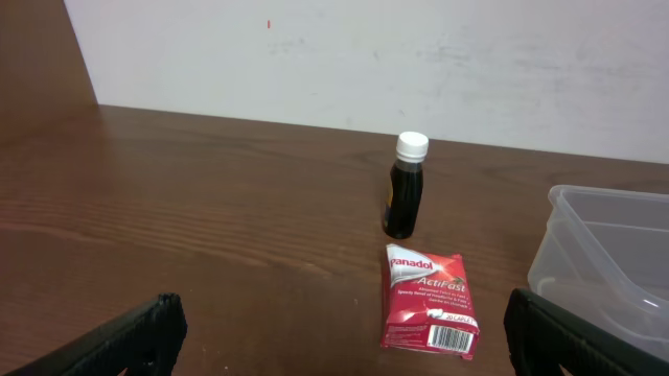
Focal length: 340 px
What advance is still needed to bring the fingertips level with the packet (centimetres)?
11.6
What advance is still needed to bring the fingertips level with the container located at [600, 266] (centimetres)?
10.7
What advance is still needed to bring the fingertips level with the bottle (centimetres)?
23.3
What advance is still needed to bring the fingertips level with the white cap (centimetres)?
23.6
Identify whether the bottle is left or right of the gripper in the image.
right
am i left of the packet
Reply YES or NO.
YES
